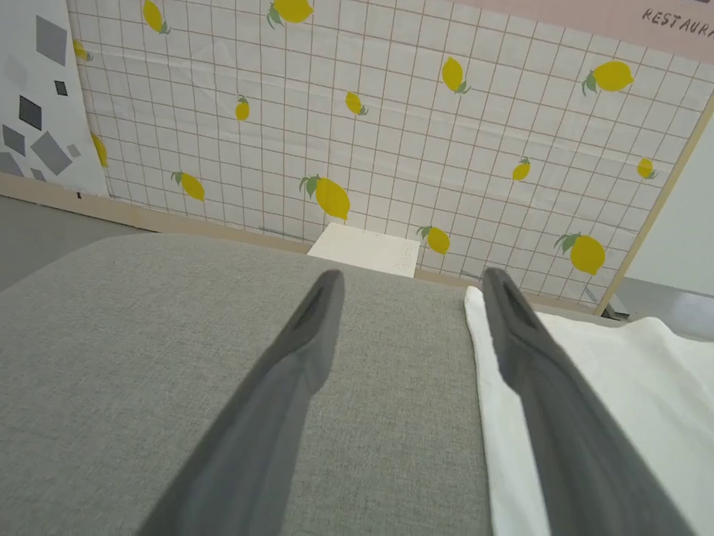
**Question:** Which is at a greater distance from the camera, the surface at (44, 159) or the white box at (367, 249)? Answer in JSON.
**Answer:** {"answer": "surface at (44, 159)"}

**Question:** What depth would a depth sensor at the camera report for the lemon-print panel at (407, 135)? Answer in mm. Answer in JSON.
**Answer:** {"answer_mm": 750}

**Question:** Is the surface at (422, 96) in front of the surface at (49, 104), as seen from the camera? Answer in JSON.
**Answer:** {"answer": true}

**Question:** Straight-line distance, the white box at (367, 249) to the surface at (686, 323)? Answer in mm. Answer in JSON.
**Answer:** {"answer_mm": 1010}

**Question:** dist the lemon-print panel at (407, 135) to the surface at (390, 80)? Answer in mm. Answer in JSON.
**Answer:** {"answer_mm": 111}

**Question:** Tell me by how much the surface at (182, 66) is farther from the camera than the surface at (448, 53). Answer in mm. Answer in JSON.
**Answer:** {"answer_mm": 132}

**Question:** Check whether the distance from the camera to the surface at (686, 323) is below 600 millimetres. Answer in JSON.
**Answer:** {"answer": false}

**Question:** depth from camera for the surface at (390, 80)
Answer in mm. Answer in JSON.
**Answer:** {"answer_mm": 703}

